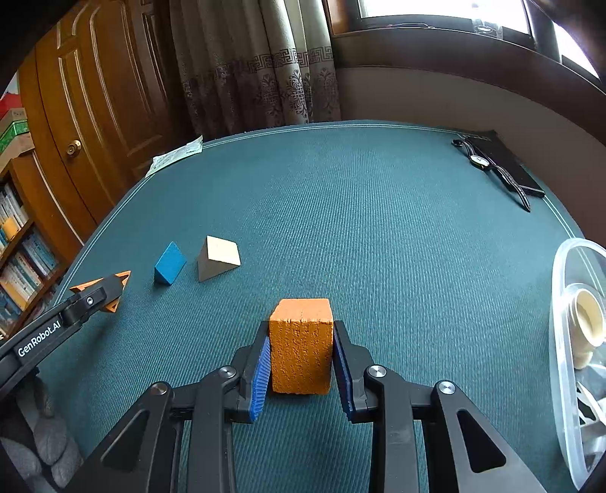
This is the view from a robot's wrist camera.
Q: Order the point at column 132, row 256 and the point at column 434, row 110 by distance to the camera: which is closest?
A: the point at column 132, row 256
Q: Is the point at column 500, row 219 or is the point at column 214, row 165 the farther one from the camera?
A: the point at column 214, row 165
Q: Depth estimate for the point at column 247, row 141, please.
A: ~388 mm
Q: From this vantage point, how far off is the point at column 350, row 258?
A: ~169 mm
